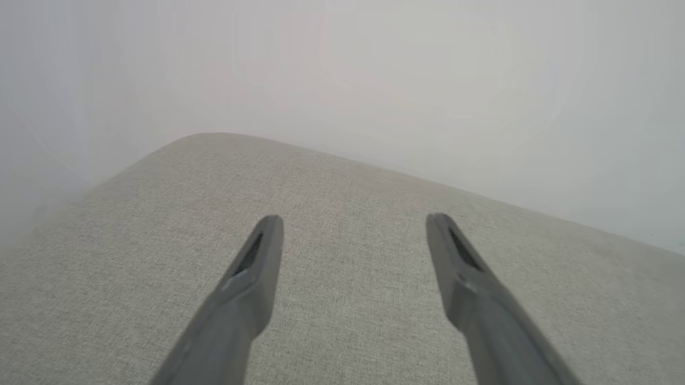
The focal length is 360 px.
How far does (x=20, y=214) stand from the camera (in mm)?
802

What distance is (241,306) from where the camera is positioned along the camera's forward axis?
77 mm

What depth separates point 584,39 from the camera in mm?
549

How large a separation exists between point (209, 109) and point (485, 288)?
2.299 ft

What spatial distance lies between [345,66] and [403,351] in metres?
0.500

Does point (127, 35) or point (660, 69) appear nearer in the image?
point (660, 69)

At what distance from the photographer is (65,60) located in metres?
0.682

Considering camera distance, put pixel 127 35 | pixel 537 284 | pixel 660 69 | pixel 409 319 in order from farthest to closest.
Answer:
pixel 127 35, pixel 660 69, pixel 537 284, pixel 409 319

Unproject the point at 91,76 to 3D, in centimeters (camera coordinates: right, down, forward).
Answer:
(-48.1, -22.4, 69.8)

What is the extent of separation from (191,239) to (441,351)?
8.55 inches

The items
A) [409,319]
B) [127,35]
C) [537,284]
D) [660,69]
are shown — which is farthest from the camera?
[127,35]

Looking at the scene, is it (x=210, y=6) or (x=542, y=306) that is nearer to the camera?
(x=542, y=306)

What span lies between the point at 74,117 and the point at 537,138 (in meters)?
0.902

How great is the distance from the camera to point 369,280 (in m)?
0.294

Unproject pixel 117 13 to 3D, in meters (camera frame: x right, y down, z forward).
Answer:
(-0.397, -0.317, 0.639)

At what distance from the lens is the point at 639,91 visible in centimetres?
56.9

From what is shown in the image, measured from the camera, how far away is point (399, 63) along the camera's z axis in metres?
0.605

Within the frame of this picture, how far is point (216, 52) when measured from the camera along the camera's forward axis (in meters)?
0.643

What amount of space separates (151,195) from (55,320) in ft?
0.506

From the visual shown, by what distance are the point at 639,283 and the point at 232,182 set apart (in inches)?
17.94

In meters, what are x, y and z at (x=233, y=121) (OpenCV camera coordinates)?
(-0.205, -0.135, 0.691)

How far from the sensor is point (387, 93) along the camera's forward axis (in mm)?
630

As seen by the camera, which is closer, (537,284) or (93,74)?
(537,284)
